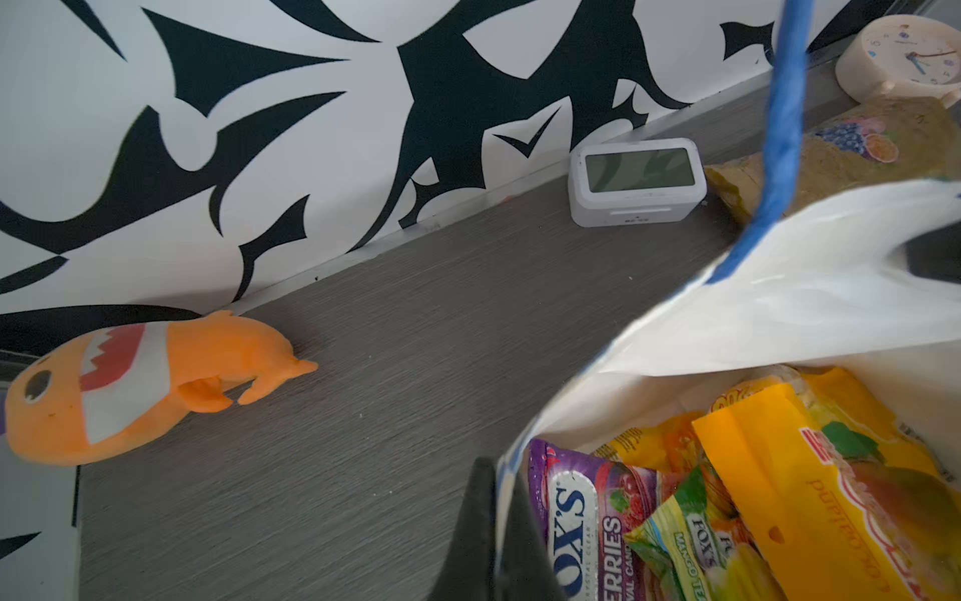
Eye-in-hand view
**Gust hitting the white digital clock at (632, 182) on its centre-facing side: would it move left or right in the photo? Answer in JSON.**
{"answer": "right"}

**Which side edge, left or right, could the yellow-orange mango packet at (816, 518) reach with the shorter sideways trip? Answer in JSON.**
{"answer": "right"}

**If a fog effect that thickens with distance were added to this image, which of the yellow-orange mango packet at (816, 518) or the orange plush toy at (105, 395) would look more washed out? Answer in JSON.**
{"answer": "the orange plush toy"}

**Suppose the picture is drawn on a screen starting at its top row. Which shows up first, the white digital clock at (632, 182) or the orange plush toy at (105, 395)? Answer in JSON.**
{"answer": "the white digital clock"}

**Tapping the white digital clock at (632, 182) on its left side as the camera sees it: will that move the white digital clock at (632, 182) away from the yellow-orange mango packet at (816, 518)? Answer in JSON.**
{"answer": "no"}

